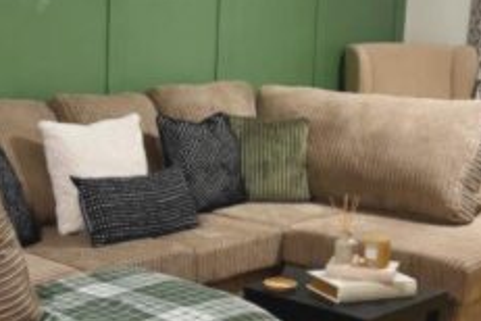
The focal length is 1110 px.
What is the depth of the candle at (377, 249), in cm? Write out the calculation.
Edge pixels: (359, 252), (392, 251)
Physical size ≈ 10.2 cm
Size in pixels = √((392 − 359)² + (252 − 251)²) = 33 px
Depth = focal length × physical size ÷ size in pixels = 1110 × 10.2 ÷ 33 = 343.1 cm
